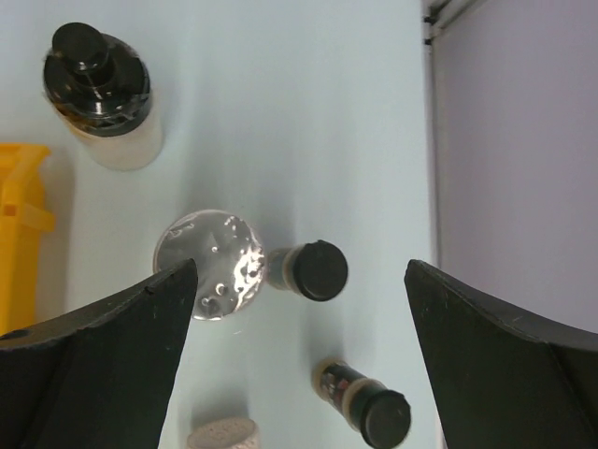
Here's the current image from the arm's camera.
**Question:** Would the hand remain short of the black-capped jar at [96, 79] following a 7.4 cm forward move along its axis?
**Answer:** yes

**Question:** Is the small black-capped bottle at [313, 269] positioned less than 5.3 cm from the arm's fingertips?
**Answer:** no

**Question:** lateral offset of the black-capped jar at [96, 79] from the gripper fingers?
**Answer:** left 11.1 cm

